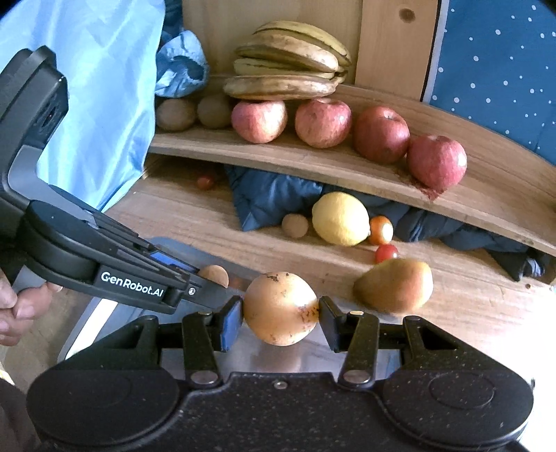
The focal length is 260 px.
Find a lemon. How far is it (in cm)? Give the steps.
Position in the image: (340, 219)
Opposite edges: (312, 218), (369, 218)
Span in pixels = 369 - 312 = 57 px
Physical span ≈ 5.9 cm
Distance = focal length * physical span / span in pixels = 260 * 5.9 / 57 = 26.9 cm
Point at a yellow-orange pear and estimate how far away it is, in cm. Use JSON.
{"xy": [280, 308], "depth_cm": 13.0}
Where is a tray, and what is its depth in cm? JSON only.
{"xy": [90, 320], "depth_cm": 19.9}
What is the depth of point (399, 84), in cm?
26.0
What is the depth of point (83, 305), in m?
0.221
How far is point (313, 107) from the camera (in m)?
0.258
